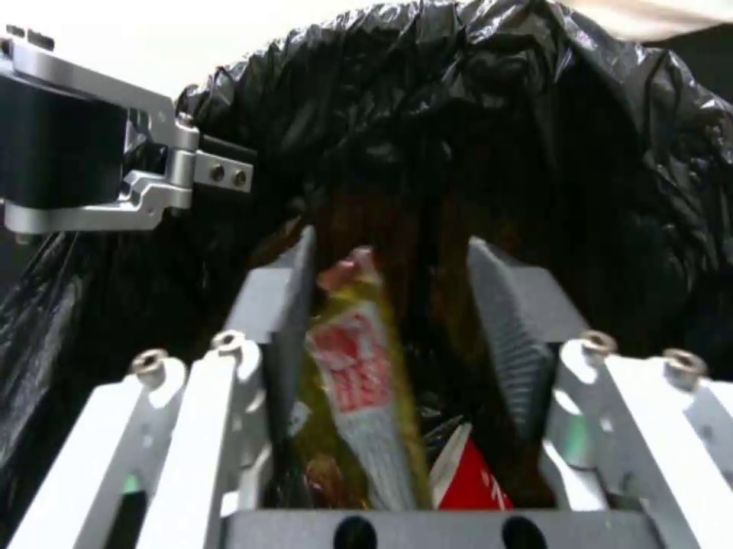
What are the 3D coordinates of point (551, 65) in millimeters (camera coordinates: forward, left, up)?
(146, -73, 62)

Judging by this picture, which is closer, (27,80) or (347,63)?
(27,80)

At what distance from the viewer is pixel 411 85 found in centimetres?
16.0

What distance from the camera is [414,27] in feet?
0.487

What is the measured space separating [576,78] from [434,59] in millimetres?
54

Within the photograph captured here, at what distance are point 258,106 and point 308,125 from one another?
22 mm

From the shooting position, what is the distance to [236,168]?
154 mm

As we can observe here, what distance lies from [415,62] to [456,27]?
19 mm

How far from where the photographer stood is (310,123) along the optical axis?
0.162 m

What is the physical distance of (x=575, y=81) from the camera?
137mm

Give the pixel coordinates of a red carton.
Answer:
(469, 480)

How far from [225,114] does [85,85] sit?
46 mm

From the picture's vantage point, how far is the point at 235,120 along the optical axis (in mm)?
151

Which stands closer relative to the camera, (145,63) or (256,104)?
(256,104)

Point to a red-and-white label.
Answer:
(355,366)

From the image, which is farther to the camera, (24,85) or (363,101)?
(363,101)

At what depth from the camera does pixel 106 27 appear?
392 mm

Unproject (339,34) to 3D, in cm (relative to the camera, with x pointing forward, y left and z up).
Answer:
(14.8, 1.1, 7.2)

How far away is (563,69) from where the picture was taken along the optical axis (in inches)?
5.54
